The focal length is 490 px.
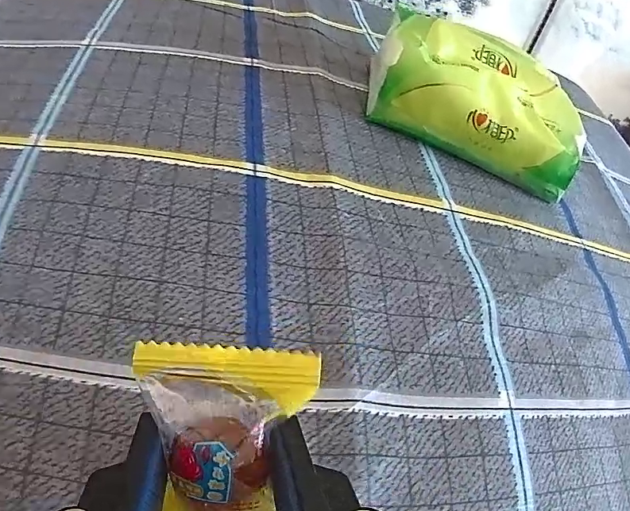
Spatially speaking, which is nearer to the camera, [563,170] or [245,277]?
[245,277]

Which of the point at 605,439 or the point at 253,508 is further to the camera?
the point at 605,439

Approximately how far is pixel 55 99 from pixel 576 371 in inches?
11.53

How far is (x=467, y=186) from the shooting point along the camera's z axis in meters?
0.270

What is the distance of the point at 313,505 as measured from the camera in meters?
0.080

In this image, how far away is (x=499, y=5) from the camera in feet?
2.056

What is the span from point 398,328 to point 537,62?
22.1 cm

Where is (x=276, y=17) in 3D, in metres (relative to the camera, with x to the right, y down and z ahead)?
(-0.023, -0.190, 0.358)

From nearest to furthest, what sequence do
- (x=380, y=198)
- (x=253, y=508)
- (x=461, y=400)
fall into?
(x=253, y=508), (x=461, y=400), (x=380, y=198)

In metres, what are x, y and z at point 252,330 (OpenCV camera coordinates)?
(-0.022, 0.026, 0.167)

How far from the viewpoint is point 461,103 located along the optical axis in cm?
25.6

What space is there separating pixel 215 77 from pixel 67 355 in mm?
191

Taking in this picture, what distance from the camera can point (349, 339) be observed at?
17.7 centimetres

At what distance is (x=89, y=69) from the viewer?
0.247 m

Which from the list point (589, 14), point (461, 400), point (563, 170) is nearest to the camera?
point (461, 400)

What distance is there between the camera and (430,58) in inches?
9.94

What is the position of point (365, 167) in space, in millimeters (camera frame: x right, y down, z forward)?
(27, -46, 250)

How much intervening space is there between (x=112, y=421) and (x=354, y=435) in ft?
0.255

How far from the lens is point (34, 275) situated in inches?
6.06

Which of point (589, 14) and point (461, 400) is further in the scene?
point (589, 14)

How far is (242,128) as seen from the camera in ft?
0.795

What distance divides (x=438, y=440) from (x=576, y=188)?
249mm

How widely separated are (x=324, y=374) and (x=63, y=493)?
9.3 centimetres
